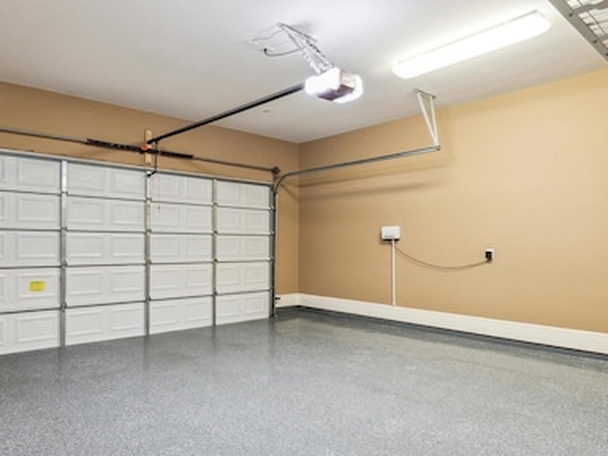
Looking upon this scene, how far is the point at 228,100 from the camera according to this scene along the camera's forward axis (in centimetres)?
554

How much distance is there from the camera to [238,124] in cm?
660

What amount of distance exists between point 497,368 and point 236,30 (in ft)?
13.0

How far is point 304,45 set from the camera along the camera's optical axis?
3.97 meters

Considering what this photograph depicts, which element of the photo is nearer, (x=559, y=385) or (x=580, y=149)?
(x=559, y=385)

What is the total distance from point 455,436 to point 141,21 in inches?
152

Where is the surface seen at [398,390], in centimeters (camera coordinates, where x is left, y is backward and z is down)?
(-74, -346, 134)

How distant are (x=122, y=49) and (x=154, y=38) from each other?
0.40 meters

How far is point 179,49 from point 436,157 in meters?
3.75

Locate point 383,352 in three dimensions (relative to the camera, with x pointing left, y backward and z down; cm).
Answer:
(-85, -474, 140)

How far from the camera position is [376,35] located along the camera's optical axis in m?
4.01

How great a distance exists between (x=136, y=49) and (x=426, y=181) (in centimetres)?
416

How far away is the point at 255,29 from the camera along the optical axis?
12.3 feet

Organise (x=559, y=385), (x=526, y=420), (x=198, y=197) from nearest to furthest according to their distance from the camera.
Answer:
(x=526, y=420) < (x=559, y=385) < (x=198, y=197)

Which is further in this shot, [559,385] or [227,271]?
[227,271]

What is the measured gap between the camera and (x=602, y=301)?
16.0ft

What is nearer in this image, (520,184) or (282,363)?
(282,363)

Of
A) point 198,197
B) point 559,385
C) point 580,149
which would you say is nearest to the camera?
point 559,385

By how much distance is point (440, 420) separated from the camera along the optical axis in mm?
2866

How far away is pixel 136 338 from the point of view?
515cm

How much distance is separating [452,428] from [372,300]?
3967mm

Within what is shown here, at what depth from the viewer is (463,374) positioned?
13.1ft

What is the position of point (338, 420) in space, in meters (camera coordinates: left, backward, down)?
(-0.21, -2.75, 1.29)
